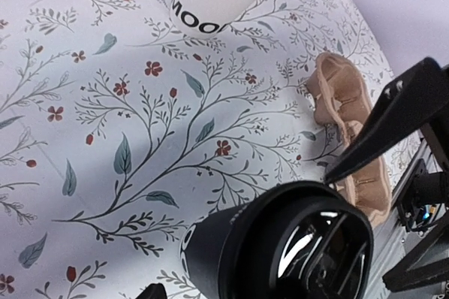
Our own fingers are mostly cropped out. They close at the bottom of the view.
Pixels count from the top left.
To get the tool pointing straight at the white cup, which way do I go and by how much in m? Leave out the unit. Count right and down as positive.

(-0.034, -0.125)

remaining TCP advance to the white cup in m? Leave out the unit.

0.175

